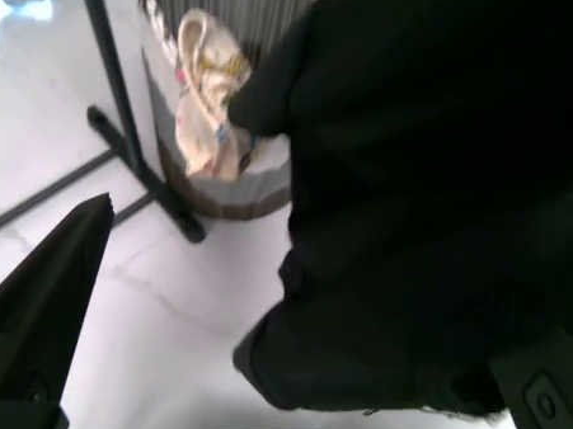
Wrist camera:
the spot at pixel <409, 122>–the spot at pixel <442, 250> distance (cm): 4.0
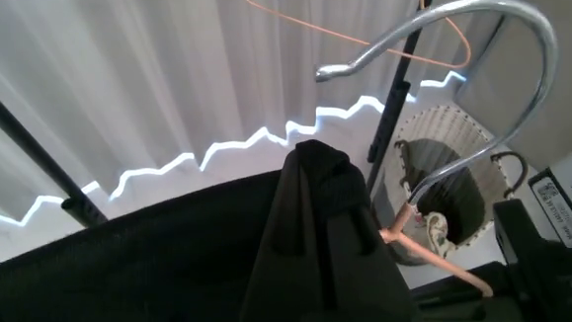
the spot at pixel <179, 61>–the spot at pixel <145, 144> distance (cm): 43.7
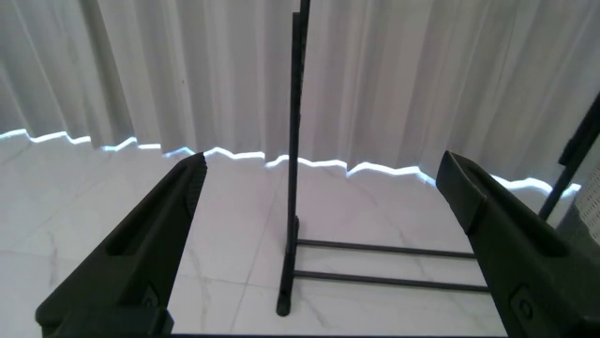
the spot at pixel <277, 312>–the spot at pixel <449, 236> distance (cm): 72.5
